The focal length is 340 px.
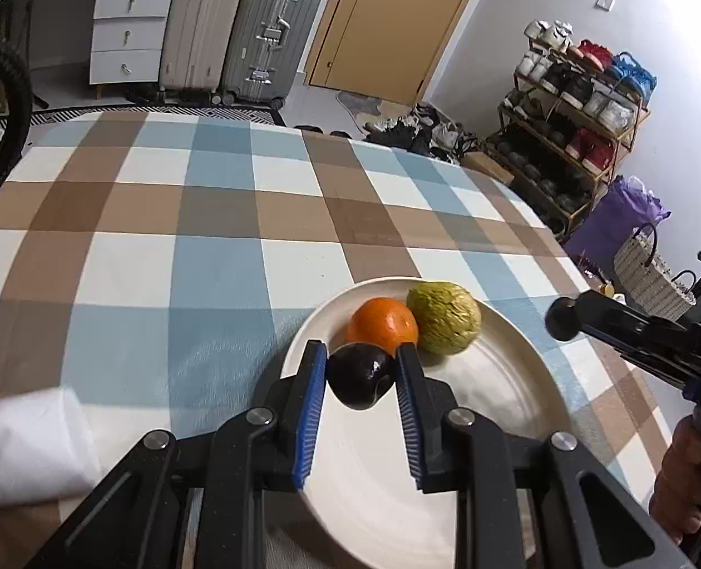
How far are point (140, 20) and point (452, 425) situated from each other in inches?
71.19

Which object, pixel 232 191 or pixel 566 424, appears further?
pixel 232 191

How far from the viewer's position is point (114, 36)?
0.97 m

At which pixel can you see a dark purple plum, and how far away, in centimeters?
[360,383], 11.4 centimeters

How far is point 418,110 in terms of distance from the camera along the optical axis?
2216mm

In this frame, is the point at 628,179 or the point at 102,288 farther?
the point at 628,179

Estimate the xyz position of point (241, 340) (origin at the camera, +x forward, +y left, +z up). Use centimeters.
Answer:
(21.2, 7.0, -3.7)

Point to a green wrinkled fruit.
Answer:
[445,319]

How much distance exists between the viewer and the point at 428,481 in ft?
0.22

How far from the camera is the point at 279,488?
0.07 meters

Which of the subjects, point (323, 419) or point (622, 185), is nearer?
point (323, 419)

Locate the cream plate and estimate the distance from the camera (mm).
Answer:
(503, 398), 240 mm

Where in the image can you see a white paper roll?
(3, 448)

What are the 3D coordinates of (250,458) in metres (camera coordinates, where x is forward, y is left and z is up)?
(0.065, 0.022, -0.038)

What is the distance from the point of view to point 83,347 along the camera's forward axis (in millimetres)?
162

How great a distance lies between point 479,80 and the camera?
2.05m

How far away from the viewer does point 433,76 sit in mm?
2284

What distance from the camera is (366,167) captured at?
42.2 centimetres

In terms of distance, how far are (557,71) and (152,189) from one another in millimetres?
1839

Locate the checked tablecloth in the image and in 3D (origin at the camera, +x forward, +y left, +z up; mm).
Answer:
(203, 259), at (242, 112, 18)

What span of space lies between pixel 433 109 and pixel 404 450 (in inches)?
98.17

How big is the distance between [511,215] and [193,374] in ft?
1.59
